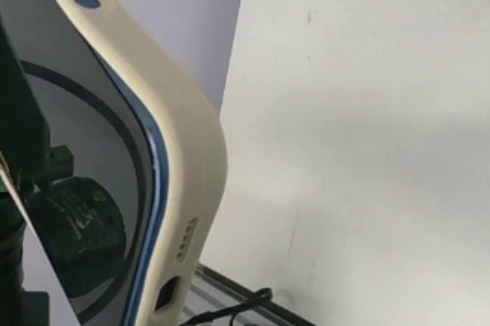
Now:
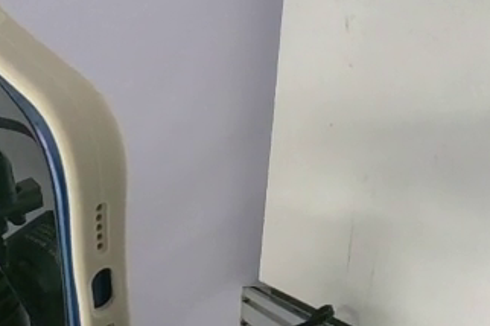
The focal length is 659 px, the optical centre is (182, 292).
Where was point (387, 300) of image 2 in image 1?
[326, 289]
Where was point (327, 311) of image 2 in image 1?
[265, 294]
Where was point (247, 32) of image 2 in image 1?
[205, 12]
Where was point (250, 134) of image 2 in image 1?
hidden
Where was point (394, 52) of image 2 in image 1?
[356, 51]
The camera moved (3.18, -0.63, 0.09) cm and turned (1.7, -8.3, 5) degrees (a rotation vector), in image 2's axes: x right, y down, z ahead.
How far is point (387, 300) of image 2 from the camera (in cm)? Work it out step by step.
Same point in image 1: (326, 289)
Lens distortion: small
With the camera's turn undone = (326, 289) rotated by (-1.7, 8.3, -5) degrees = (430, 291)
Disparity in x = 430 − 387 = 43 px
Pixels from centre = 430 − 182 = 248 px
Depth = (focal length × move right − pixels from centre × move ahead) ÷ disparity = (659 × 3.18 − 248 × 0.09) ÷ 43 = (2095.62 − 22.32) ÷ 43 = 2073.3 ÷ 43 = 48.2 cm
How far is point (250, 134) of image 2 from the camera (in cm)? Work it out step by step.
Same point in image 1: hidden, so can't triangulate
Estimated depth ≈ 75.0 cm
